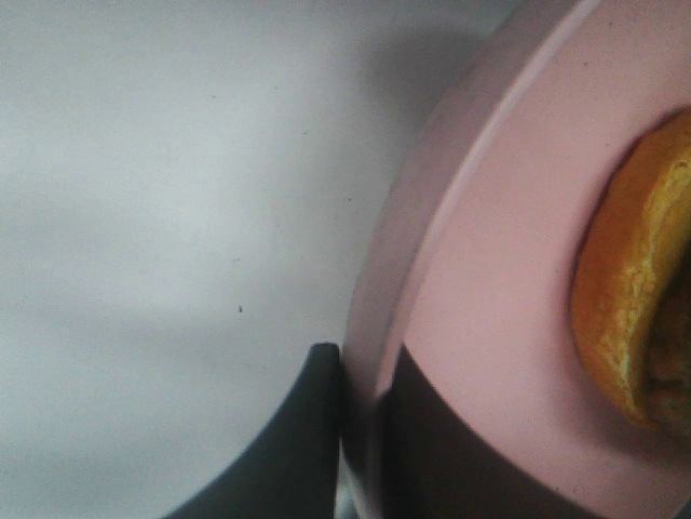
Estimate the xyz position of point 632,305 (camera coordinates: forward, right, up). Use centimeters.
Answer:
(13.6, 7.1, -1.6)

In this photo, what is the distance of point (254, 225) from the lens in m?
0.186

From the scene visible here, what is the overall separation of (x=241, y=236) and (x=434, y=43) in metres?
0.100

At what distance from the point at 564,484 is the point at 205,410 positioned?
12.3 centimetres

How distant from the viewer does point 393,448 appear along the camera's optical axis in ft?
0.258

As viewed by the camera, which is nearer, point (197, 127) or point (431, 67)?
point (197, 127)

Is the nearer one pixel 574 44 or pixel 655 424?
pixel 574 44

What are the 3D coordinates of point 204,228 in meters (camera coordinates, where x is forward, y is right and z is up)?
(0.177, -0.046, 0.004)

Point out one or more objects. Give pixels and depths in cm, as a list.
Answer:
- pink plate (509, 269): 13.5 cm
- burger (636, 292): 13.6 cm

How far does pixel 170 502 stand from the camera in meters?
0.205

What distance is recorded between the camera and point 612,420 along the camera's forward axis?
161mm

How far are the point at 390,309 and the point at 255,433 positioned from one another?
15.1cm

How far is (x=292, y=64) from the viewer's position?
6.87 inches

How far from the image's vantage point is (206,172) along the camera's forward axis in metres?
0.171

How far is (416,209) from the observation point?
0.088 m

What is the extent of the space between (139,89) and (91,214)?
0.039m

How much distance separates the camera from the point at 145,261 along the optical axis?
170mm
